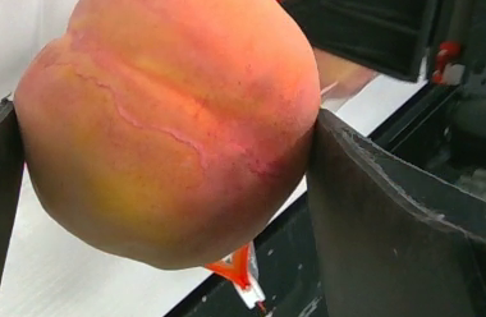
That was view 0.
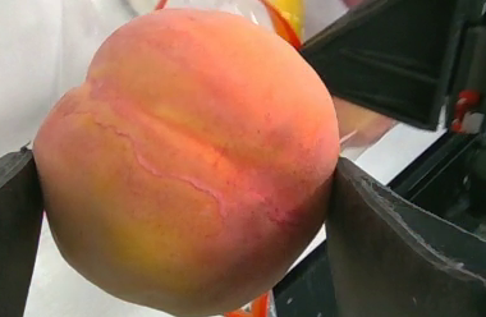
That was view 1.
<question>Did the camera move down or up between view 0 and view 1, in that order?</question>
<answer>Up</answer>
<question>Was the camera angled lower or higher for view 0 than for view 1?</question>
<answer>Lower</answer>
